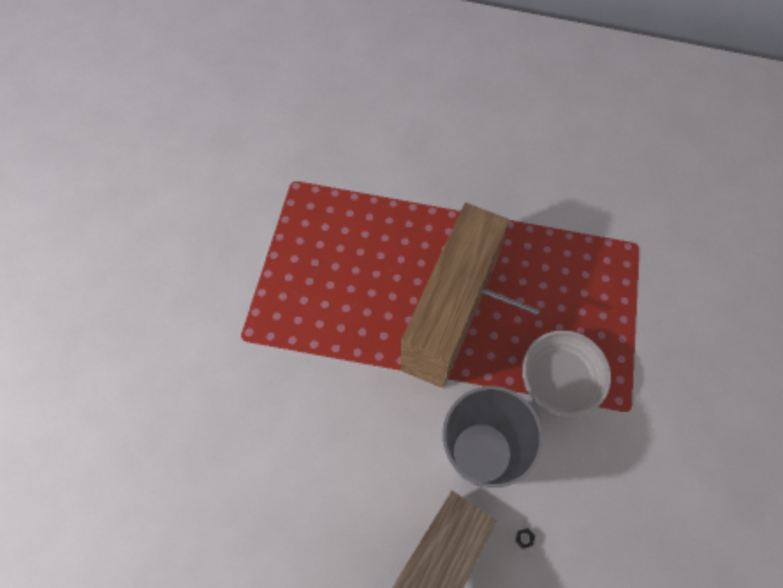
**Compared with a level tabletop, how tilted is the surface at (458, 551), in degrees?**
34

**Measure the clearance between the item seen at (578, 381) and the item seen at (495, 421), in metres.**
0.03

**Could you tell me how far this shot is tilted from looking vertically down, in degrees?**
24

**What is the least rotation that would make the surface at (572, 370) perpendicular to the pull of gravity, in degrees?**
0

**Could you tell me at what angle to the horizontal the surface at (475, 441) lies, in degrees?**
0

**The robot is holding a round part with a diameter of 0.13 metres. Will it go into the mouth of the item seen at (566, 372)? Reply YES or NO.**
NO

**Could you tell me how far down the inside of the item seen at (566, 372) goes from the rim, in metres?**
0.02

